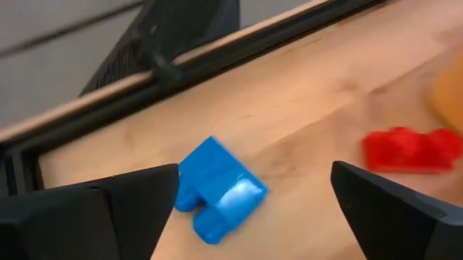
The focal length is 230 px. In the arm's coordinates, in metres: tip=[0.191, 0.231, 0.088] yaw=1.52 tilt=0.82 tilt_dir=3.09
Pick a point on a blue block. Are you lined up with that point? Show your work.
Blue block: pixel (216, 189)
Spot straight below the gripper: (249, 199)
Offset right in the picture ≈ -0.022 m
Offset up in the picture ≈ 0.007 m
Picture right, in the arm's axes = (cos(yaw), sin(yaw)) = (cos(1.52), sin(1.52)) = (0.051, 0.999)
Picture up, in the arm's axes = (-sin(yaw), cos(yaw)) = (-0.999, 0.051)
Move = offset right · picture right + offset up · picture up = -0.022 · (0.051, 0.999) + 0.007 · (-0.999, 0.051) = (-0.008, -0.022) m
New position = tip + move = (0.191, 0.231) + (-0.008, -0.022) = (0.183, 0.209) m
Length of the move = √((-0.008)² + (-0.022)²) = 0.023 m
Lined up (within 0.02 m)? 0.023 ≥ 0.02, so no
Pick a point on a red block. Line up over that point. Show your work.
Red block: pixel (409, 150)
Spot straight below the gripper: (249, 199)
Offset right in the picture ≈ 0.124 m
Offset up in the picture ≈ 0.035 m
Picture right, in the arm's axes = (cos(yaw), sin(yaw)) = (cos(1.52), sin(1.52)) = (0.051, 0.999)
Picture up, in the arm's axes = (-sin(yaw), cos(yaw)) = (-0.999, 0.051)
Move = offset right · picture right + offset up · picture up = 0.124 · (0.051, 0.999) + 0.035 · (-0.999, 0.051) = (-0.029, 0.126) m
New position = tip + move = (0.191, 0.231) + (-0.029, 0.126) = (0.162, 0.357) m
Length of the move = √((-0.029)² + 0.126²) = 0.129 m
Already lined up (within 0.02 m)? 0.129 ≥ 0.02, so no
